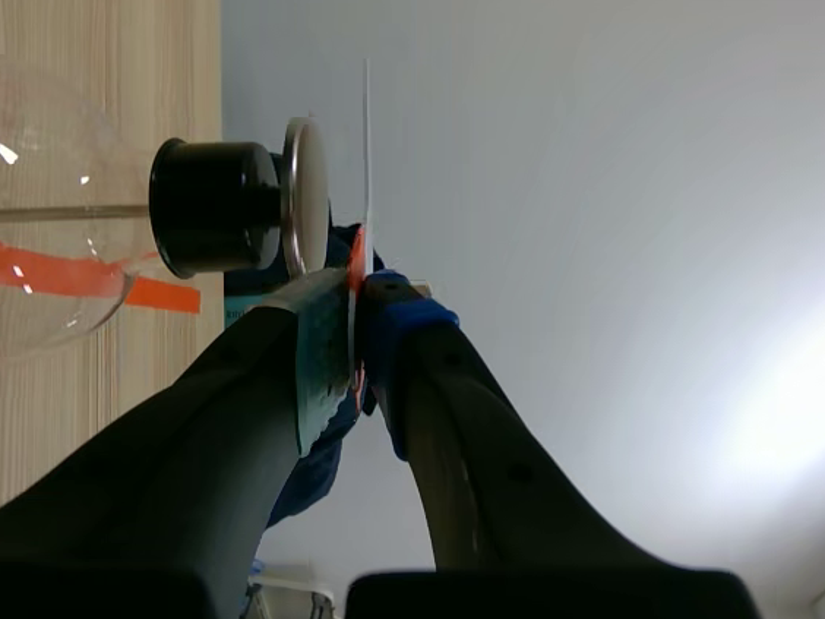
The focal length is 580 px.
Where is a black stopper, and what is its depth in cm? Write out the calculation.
Pixel: (215, 201)
Opposite edges: (149, 208), (280, 208)
Size in the image = 280 − 149 = 131 px
True size ≈ 3.3 cm
Distance from the camera = focal length × true size ÷ size in the image = 580 × 3.3 ÷ 131 = 14.6 cm
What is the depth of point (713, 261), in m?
1.149
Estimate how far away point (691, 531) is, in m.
1.821
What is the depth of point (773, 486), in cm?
163.2
